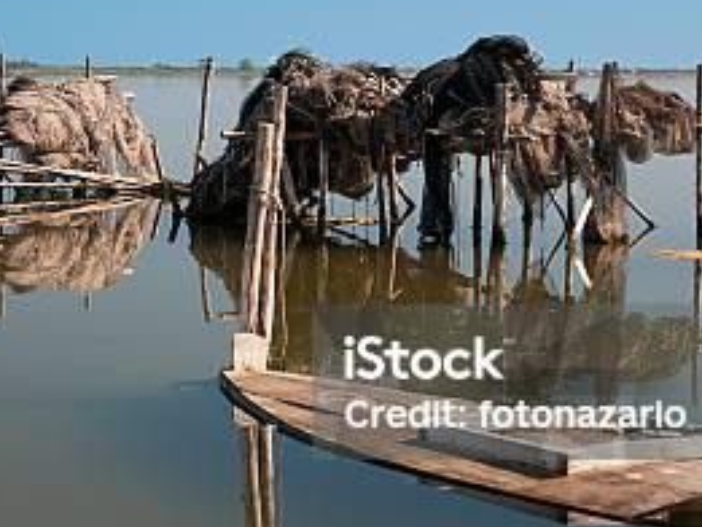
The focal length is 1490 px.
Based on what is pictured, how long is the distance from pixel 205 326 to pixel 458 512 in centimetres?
674

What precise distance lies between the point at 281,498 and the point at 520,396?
3765mm

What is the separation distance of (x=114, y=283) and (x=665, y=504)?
408 inches

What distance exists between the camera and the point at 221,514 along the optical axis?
8.45 metres

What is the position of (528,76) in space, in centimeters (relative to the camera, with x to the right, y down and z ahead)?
(225, -239, 1938)

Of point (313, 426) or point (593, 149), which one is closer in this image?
point (313, 426)

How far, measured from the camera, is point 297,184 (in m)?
22.2

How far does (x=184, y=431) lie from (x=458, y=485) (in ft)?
8.39

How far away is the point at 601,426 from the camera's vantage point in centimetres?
943

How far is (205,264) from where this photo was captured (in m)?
19.3

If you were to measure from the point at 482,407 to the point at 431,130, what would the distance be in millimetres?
10605

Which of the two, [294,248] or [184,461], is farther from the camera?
[294,248]

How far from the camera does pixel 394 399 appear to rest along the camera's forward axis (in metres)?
10.1

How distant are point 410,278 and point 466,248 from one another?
9.50 feet

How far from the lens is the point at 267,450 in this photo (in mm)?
9658

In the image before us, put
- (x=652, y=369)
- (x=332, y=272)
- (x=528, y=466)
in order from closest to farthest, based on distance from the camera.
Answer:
1. (x=528, y=466)
2. (x=652, y=369)
3. (x=332, y=272)

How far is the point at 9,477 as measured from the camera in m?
9.10

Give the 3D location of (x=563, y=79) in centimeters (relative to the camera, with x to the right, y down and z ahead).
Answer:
(286, -250, 2065)

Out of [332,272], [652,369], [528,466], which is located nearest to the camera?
[528,466]

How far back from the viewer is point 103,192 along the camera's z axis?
2750 centimetres

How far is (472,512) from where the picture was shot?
837 cm

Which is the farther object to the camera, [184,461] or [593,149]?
[593,149]

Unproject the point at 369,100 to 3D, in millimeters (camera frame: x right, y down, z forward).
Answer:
(260, -2279, 21012)
